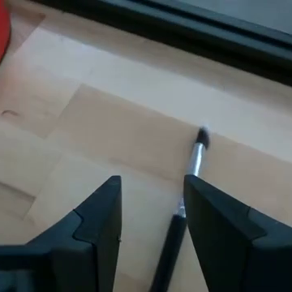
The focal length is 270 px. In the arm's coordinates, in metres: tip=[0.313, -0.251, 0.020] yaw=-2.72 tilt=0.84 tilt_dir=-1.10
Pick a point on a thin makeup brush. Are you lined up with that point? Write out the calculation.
Thin makeup brush: pixel (196, 159)
Where the gripper would land if lowered vertically: (155, 205)
Error right in the picture ~ 0.024 m
Error up in the picture ~ 0.026 m
Picture right, in the arm's axes = (cos(yaw), sin(yaw)) = (cos(-2.72), sin(-2.72)) = (-0.912, -0.409)
Picture up, in the arm's axes = (-sin(yaw), cos(yaw)) = (0.409, -0.912)
Move = error right * picture right + error up * picture up = 0.024 * (-0.912, -0.409) + 0.026 * (0.409, -0.912) = (-0.011, -0.034) m
Target = tip + move = (0.313, -0.251) + (-0.011, -0.034) = (0.302, -0.285) m
Length of the move = sqrt((-0.011)**2 + (-0.034)**2) = 0.036 m
Lined up (within 0.02 m)? 0.036 >= 0.02, so no
